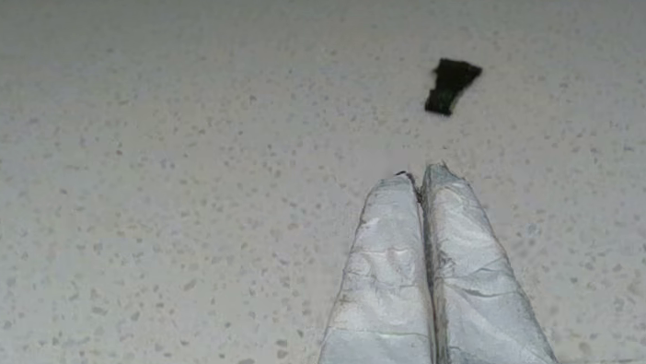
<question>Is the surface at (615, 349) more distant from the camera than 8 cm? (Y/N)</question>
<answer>Y</answer>
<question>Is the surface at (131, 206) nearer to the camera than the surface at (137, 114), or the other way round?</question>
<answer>surface at (131, 206)</answer>
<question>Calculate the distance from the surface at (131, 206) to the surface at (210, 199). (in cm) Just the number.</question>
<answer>3.3</answer>
